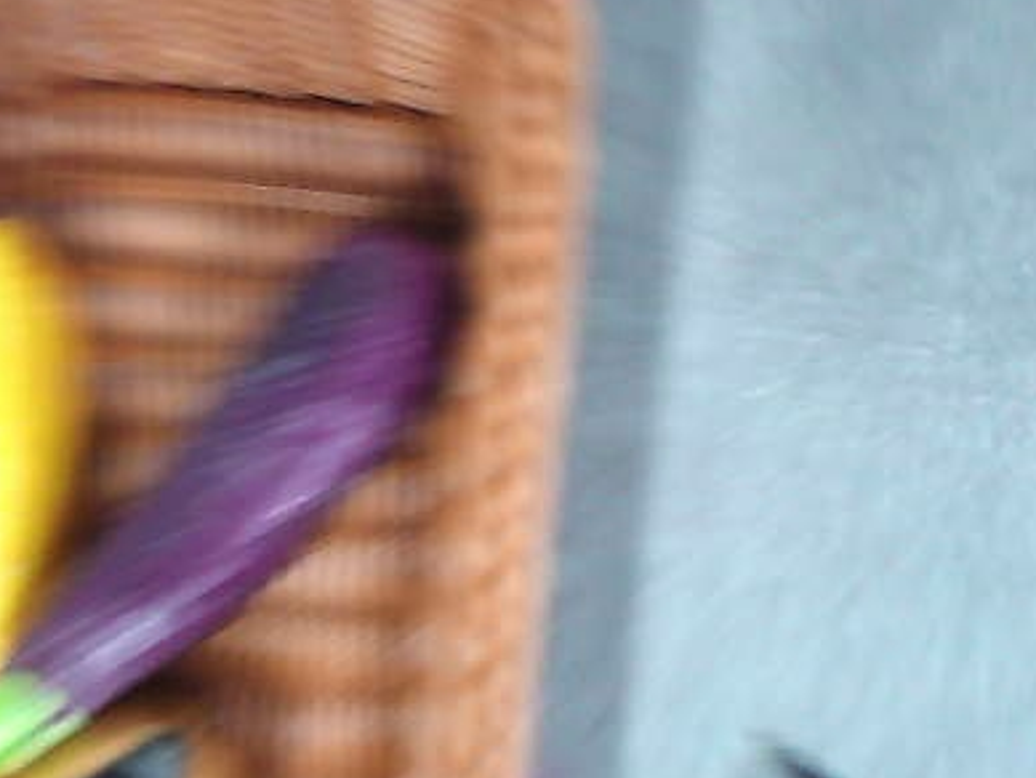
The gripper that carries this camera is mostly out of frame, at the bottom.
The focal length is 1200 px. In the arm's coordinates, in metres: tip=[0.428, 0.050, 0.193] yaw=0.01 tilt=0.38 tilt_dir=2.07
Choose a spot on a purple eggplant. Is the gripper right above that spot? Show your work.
Purple eggplant: at (347, 366)
Where the gripper would land: (602, 609)
Offset right in the image ≈ -0.050 m
Offset up in the image ≈ 0.057 m
Image right, in the arm's axes = (cos(yaw), sin(yaw)) = (cos(0.01), sin(0.01)) = (1.000, 0.010)
Image up, in the arm's axes = (-sin(yaw), cos(yaw)) = (-0.010, 1.000)
Move = offset right * image right + offset up * image up = -0.050 * (1.000, 0.010) + 0.057 * (-0.010, 1.000) = (-0.051, 0.057) m
Target = tip + move = (0.428, 0.050) + (-0.051, 0.057) = (0.377, 0.107) m
Length of the move = sqrt((-0.051)^2 + 0.057^2) = 0.076 m
Lined up (within 0.02 m)? 0.076 >= 0.02, so no
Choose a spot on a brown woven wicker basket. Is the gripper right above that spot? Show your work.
Brown woven wicker basket: at (195, 81)
Where the gripper would land: (602, 609)
Offset right in the image ≈ -0.098 m
Offset up in the image ≈ 0.127 m
Image right, in the arm's axes = (cos(yaw), sin(yaw)) = (cos(0.01), sin(0.01)) = (1.000, 0.010)
Image up, in the arm's axes = (-sin(yaw), cos(yaw)) = (-0.010, 1.000)
Move = offset right * image right + offset up * image up = -0.098 * (1.000, 0.010) + 0.127 * (-0.010, 1.000) = (-0.099, 0.126) m
Target = tip + move = (0.428, 0.050) + (-0.099, 0.126) = (0.329, 0.176) m
Length of the move = sqrt((-0.099)^2 + 0.126^2) = 0.160 m
Lined up (within 0.02 m)? 0.160 >= 0.02, so no
